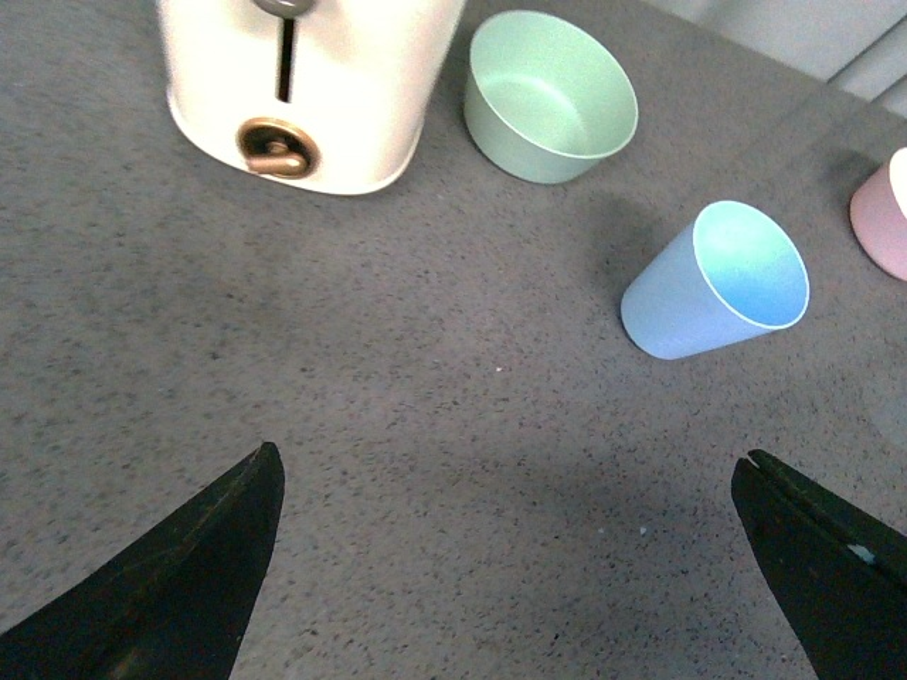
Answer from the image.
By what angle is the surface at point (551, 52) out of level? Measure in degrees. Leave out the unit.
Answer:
75
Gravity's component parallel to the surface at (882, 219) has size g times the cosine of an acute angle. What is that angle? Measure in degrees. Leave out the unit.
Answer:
8
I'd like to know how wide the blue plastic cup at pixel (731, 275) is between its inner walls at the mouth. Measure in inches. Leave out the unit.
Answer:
3
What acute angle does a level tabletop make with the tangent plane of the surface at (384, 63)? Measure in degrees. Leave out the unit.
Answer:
86
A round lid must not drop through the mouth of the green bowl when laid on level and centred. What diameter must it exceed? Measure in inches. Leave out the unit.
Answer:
5
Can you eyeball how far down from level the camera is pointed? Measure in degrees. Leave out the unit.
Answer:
59
